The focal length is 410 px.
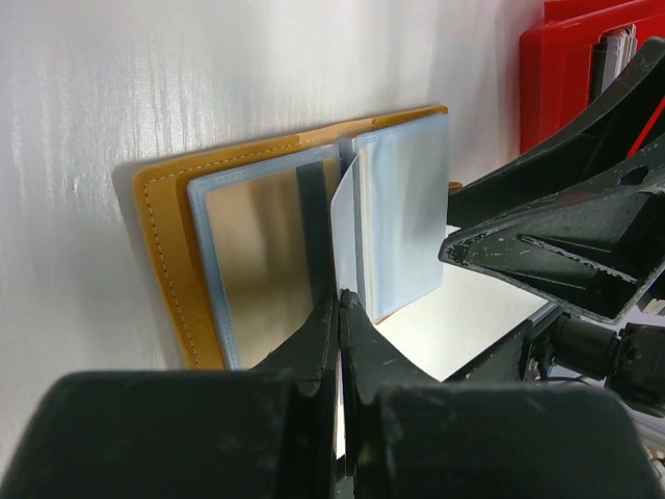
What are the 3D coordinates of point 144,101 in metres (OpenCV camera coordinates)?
(-0.051, -0.040, 0.107)

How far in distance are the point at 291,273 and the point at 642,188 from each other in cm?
12.9

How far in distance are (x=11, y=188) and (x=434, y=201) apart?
16.4 cm

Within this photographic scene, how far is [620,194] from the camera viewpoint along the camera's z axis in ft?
0.487

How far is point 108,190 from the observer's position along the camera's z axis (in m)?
0.107

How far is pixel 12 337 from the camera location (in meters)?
0.099

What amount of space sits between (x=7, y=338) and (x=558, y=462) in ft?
0.393

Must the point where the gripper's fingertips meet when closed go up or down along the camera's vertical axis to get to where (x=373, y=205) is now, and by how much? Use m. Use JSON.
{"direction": "up", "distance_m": 0.038}

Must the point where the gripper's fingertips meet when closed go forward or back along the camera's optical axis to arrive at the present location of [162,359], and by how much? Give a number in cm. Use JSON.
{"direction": "back", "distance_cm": 1.9}

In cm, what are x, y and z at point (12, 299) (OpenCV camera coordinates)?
(-7.9, 1.2, 9.7)

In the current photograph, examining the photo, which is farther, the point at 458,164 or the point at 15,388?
the point at 458,164

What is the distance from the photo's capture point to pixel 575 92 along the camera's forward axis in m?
0.237

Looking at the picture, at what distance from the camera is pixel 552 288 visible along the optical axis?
182 mm

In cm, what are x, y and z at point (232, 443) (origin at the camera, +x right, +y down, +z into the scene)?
(-0.8, 1.5, 3.1)

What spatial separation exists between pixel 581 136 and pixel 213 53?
0.536ft

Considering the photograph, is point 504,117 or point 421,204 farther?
point 504,117

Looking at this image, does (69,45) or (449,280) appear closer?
(69,45)

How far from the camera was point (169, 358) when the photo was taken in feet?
0.434

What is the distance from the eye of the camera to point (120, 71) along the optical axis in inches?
3.99

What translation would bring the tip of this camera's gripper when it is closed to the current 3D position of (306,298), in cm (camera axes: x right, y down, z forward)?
(-1.3, 0.0, 1.0)

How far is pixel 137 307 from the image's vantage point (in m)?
0.120

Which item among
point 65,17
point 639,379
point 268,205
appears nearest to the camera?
point 65,17

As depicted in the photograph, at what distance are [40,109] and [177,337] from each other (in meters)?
0.074

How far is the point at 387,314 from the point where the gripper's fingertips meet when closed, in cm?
6.1

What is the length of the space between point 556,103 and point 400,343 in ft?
0.562

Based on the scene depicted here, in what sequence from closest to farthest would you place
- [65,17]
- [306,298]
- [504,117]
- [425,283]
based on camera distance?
[65,17]
[306,298]
[425,283]
[504,117]

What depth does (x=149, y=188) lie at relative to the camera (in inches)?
4.39
